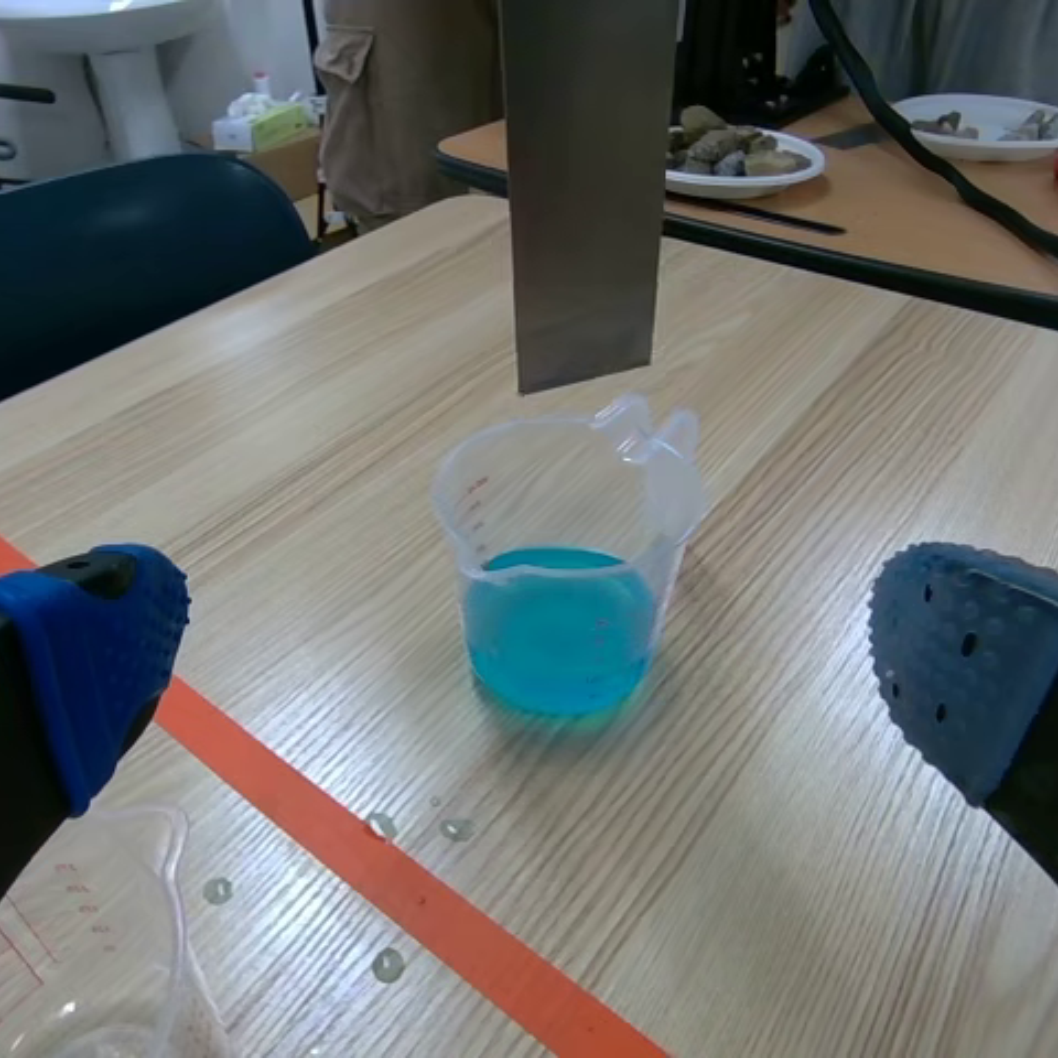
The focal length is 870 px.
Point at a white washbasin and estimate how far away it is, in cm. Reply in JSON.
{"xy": [54, 34], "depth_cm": 204.4}
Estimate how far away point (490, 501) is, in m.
0.35
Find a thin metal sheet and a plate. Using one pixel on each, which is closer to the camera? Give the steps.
Thin metal sheet: pixel (589, 65), depth: about 20.3 cm
Plate: pixel (990, 115), depth: about 86.2 cm
Compare the depths: 20.3 < 86.2
Answer: thin metal sheet
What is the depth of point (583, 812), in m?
0.30
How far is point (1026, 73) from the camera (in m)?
0.92
